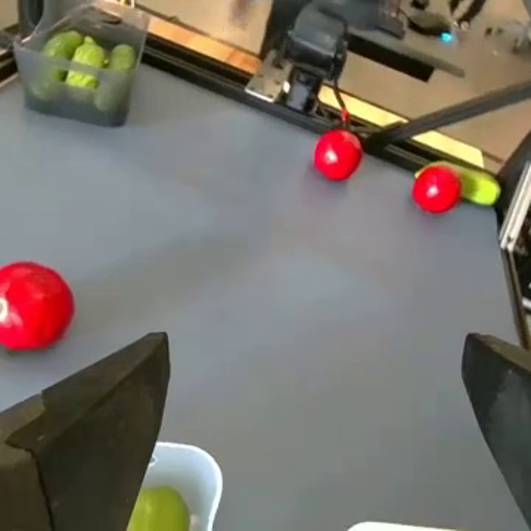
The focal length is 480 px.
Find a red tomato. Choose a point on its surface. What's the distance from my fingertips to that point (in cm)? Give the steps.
Where the fingertips would meet: pixel (319, 353), depth ~ 11.0 cm
Red tomato: pixel (27, 300), depth ~ 35.9 cm
Forward = object depth - fingertip depth = 35.9 - 11.0 = 24.9 cm
Right of the fingertips ~ -19.8 cm
Down from the fingertips ~ 0.4 cm
Total distance = sqrt(forward**2 + right**2 + down**2) = sqrt(24.9**2 + (-19.8)**2 + 0.4**2) = 31.8 cm
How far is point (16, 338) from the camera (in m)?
0.362
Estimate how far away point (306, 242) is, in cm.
58.4
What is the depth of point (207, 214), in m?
0.566
